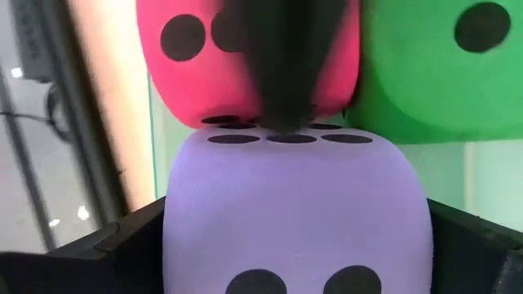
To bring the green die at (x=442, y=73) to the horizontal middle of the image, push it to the left.
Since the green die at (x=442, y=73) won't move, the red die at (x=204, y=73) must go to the right in the image to meet it.
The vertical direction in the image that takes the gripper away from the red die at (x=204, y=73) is down.
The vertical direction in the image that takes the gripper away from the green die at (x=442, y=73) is down.
